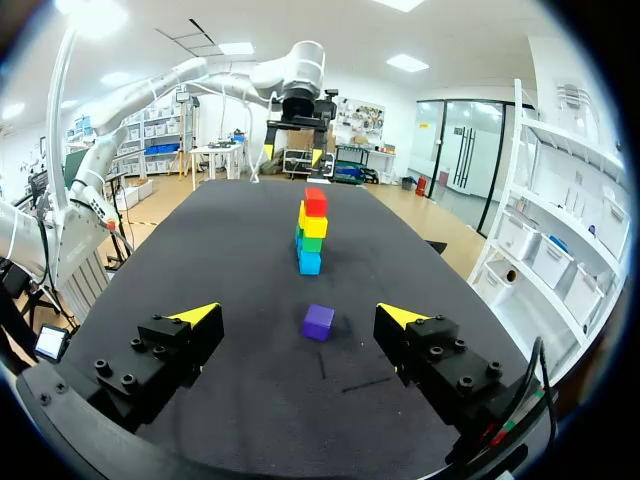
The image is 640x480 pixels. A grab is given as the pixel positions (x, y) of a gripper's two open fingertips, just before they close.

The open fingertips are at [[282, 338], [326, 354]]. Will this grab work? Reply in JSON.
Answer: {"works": false, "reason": "misses"}

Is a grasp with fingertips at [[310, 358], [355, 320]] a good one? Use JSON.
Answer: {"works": false, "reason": "slips"}

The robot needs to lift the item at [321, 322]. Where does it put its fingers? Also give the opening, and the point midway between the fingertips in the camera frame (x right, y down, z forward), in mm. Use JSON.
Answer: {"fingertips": [[296, 320], [338, 332]], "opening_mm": 52, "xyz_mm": [13, 112, 235]}

